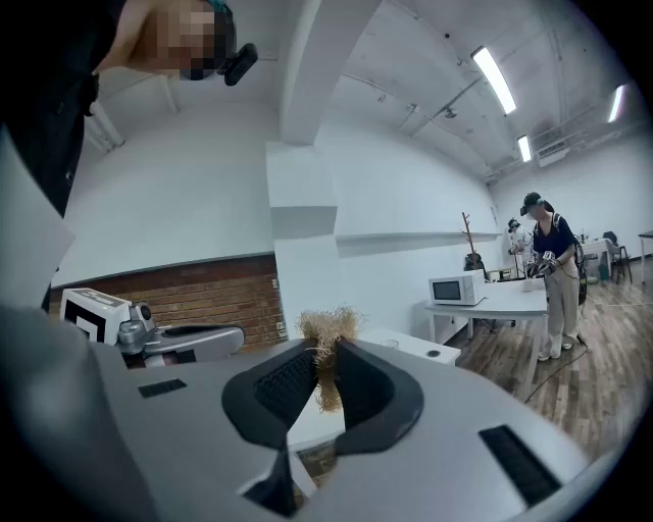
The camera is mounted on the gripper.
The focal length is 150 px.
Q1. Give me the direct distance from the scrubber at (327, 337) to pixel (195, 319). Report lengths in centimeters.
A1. 118.1 cm

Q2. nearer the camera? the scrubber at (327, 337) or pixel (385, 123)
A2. the scrubber at (327, 337)

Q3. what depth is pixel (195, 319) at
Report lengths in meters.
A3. 0.815 m

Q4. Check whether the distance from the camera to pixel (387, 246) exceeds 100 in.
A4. nope

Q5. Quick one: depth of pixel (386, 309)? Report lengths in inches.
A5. 51.2 in

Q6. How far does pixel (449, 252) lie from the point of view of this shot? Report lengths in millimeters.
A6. 1799 mm

